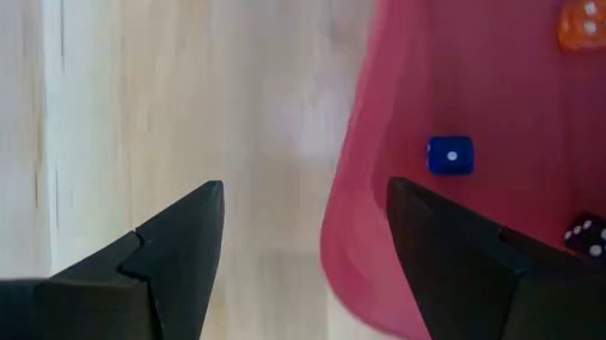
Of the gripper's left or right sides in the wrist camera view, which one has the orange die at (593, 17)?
Right.
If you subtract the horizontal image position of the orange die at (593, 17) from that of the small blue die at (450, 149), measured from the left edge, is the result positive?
No.
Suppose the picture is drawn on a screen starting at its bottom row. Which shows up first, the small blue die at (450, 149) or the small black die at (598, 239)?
The small black die.
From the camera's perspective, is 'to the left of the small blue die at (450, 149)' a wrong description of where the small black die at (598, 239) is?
Yes.
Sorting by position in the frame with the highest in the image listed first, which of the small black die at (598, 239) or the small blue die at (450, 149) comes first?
The small blue die.
